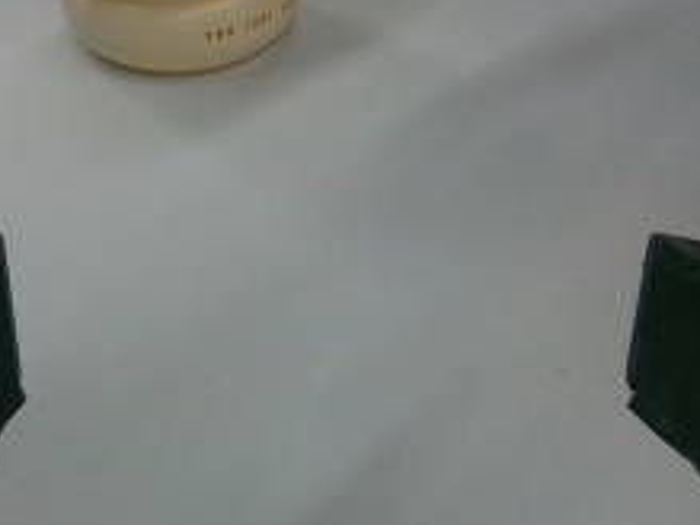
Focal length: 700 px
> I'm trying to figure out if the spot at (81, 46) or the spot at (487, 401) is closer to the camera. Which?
The spot at (487, 401).
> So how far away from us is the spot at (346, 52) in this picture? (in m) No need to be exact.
Roughly 0.30 metres.
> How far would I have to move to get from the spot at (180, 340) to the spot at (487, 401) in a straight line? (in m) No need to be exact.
Roughly 0.09 metres.
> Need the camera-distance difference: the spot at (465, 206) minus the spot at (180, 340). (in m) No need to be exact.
Roughly 0.04 metres.
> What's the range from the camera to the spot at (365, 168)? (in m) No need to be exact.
Roughly 0.25 metres.
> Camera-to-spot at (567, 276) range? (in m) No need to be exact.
Roughly 0.22 metres.
